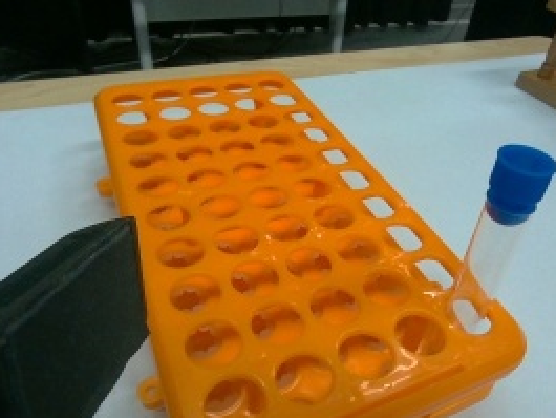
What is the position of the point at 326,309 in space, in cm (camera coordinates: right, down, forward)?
(1.8, 3.7, 16.5)

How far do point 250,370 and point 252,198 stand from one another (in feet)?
0.29

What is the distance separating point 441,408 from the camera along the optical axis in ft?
0.48

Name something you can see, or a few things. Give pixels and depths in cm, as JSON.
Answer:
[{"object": "orange tube rack", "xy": [275, 251], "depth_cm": 18.4}, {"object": "blue cap", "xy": [523, 181], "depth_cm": 11.8}]

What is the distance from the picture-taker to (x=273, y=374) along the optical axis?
0.465 feet

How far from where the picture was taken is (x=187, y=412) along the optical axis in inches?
5.21

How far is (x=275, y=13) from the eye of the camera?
5.834 ft

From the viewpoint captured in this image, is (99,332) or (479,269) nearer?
(99,332)

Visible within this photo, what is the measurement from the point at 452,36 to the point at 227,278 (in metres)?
2.64

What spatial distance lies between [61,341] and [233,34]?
2.30 meters

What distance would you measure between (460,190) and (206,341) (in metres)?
0.22

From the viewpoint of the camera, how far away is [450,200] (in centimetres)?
29.6

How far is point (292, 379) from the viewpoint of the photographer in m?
0.14

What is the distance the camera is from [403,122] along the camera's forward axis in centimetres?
37.5

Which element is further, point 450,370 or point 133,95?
point 133,95

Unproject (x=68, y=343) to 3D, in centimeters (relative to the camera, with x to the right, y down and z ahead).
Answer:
(-3.0, 1.9, 6.8)

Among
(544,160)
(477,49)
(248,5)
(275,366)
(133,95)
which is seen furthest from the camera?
(248,5)

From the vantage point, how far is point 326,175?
226 millimetres
